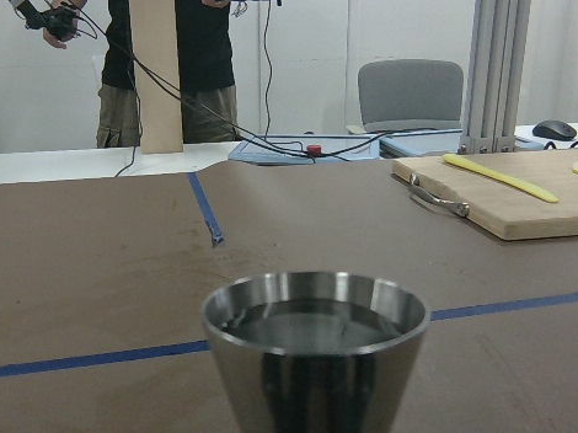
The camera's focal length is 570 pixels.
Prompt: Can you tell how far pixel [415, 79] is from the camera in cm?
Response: 236.2

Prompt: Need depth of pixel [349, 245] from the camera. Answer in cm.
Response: 47.4

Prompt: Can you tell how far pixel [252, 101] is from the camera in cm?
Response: 263.4

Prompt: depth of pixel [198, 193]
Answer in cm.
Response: 61.7

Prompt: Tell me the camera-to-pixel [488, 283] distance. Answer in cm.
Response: 40.7

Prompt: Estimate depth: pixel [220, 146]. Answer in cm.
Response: 134.8

